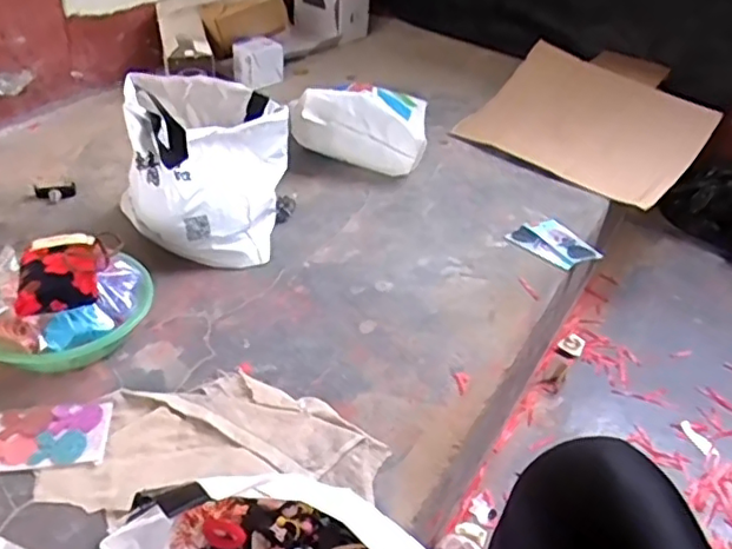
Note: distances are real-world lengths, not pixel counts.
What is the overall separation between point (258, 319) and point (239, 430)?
8.57 inches

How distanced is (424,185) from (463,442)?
26.99 inches

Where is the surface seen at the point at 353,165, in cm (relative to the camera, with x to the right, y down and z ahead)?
(-2.7, -23.4, 145.2)

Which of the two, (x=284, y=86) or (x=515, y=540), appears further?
(x=284, y=86)

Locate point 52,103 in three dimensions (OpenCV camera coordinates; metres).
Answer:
(-0.723, -0.396, 1.581)

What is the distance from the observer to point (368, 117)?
4.616 ft

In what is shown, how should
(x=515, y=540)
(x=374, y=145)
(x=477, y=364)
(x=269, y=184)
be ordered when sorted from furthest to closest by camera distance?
1. (x=374, y=145)
2. (x=269, y=184)
3. (x=477, y=364)
4. (x=515, y=540)

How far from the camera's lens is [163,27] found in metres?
1.775

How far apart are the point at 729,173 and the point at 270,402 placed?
1.325 metres

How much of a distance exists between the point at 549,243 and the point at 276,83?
0.947 m

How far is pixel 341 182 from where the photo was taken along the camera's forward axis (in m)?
1.406

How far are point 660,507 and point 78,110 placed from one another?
1.564 meters

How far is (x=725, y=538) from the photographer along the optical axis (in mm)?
989

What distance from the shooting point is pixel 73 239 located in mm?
959

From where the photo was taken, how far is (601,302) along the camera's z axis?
4.709 feet

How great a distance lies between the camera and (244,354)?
0.977 metres

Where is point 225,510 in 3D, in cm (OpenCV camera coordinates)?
(-13.1, 22.0, 63.4)

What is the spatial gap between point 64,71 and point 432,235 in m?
0.968

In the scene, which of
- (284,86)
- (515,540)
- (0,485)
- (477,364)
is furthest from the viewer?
(284,86)

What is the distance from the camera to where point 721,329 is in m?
1.373

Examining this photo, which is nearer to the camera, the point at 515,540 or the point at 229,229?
the point at 515,540

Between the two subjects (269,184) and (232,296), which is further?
(269,184)

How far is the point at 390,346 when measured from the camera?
1.014m
